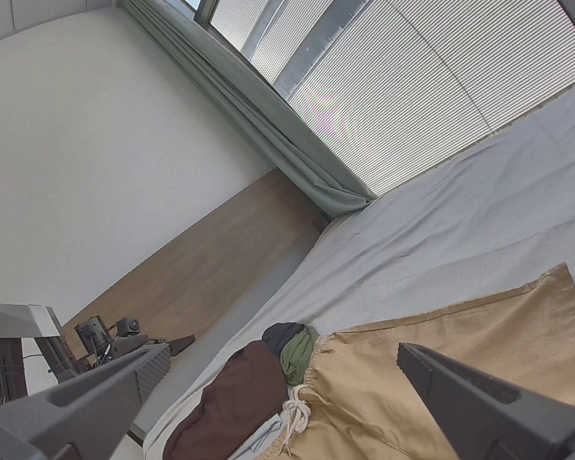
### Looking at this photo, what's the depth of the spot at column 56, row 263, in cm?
75.6

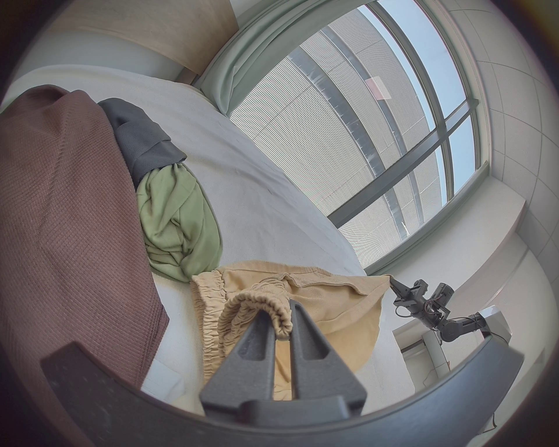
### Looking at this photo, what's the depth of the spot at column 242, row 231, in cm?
25.2

